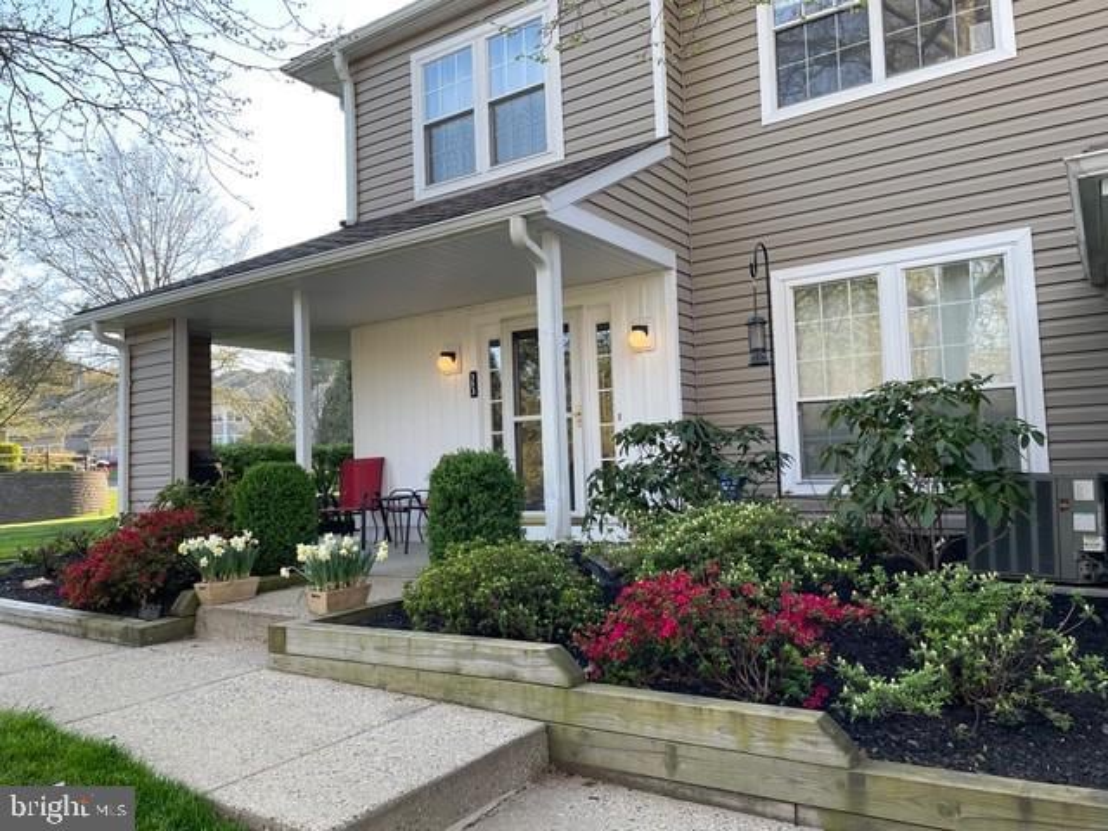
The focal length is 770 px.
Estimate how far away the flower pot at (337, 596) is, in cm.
410.9
